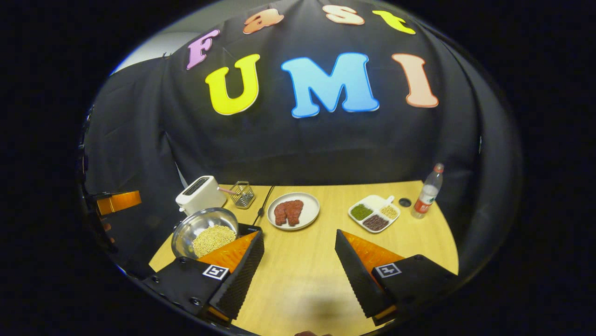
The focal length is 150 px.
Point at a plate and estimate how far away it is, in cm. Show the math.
Position in the image: (309, 213)
Edge pixels: (267, 211), (319, 211)
Size in the image = 319 - 267 = 52 px
Physical size ≈ 19.9 cm
Depth = focal length · physical size / size in the image = 150 · 19.9 / 52 = 57.4 cm
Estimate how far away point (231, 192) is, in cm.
58.5
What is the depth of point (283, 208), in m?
0.544
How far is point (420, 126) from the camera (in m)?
0.471
